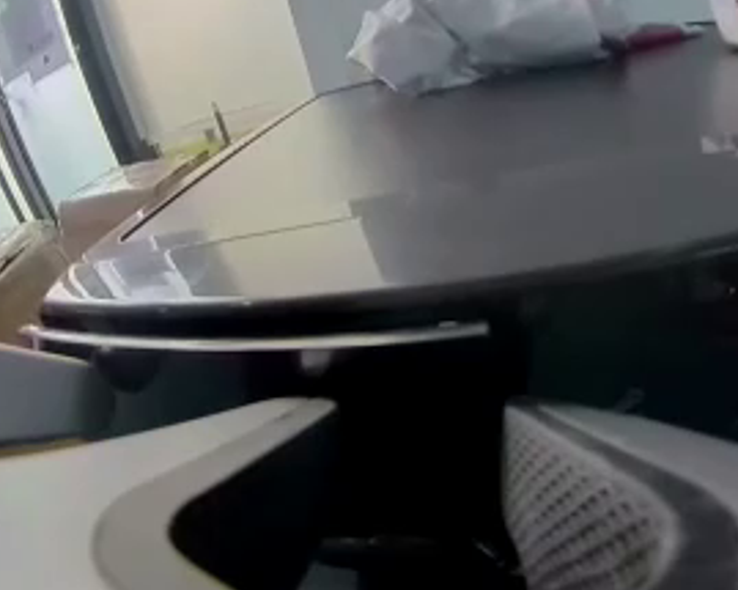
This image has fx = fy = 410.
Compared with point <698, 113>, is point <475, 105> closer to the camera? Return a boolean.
false

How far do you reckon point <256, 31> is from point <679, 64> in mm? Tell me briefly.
Roughly 1263 mm in a straight line.

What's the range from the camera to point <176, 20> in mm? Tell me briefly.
That's 1138 mm.

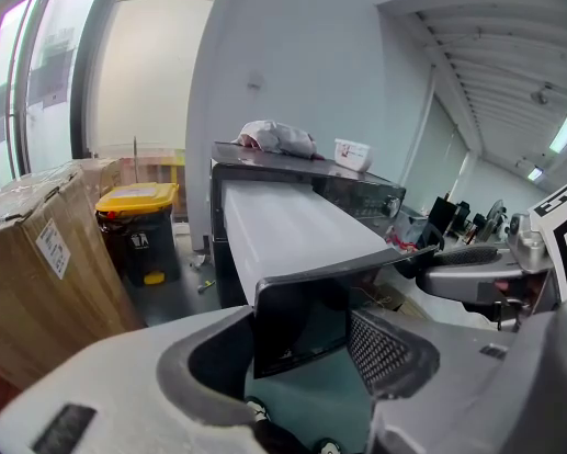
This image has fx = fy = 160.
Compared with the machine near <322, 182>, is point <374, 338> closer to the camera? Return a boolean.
true

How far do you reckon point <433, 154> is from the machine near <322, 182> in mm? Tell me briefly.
Roughly 3028 mm in a straight line.

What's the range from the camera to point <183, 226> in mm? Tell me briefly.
That's 1343 mm.

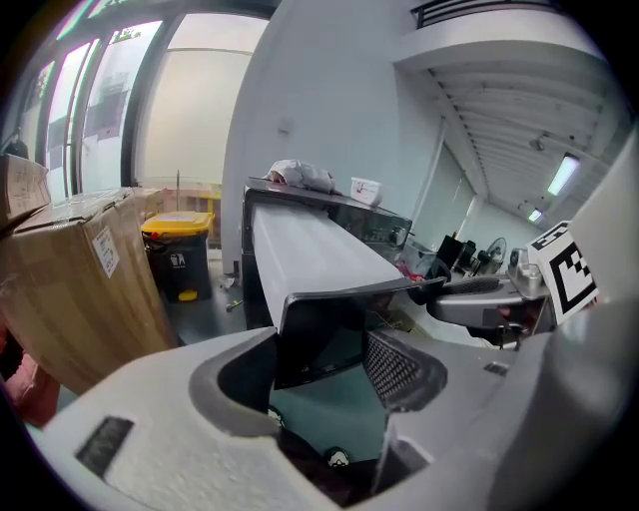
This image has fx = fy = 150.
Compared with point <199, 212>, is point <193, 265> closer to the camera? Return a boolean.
true

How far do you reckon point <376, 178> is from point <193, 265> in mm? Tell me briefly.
Roughly 1729 mm in a straight line.

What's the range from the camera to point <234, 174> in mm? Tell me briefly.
That's 885 mm.

